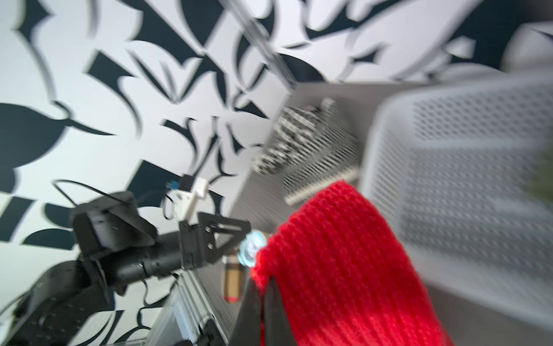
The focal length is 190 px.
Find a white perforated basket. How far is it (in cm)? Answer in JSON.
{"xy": [459, 142], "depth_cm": 33.3}
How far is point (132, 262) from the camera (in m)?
0.27
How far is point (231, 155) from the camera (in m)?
0.66
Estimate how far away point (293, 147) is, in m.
0.43
